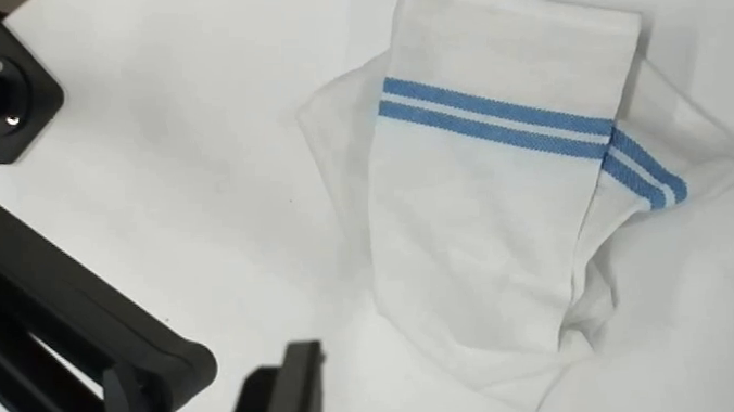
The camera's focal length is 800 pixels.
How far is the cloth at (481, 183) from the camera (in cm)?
50.0
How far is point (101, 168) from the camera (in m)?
0.569
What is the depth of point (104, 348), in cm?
33.5
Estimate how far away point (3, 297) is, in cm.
34.0
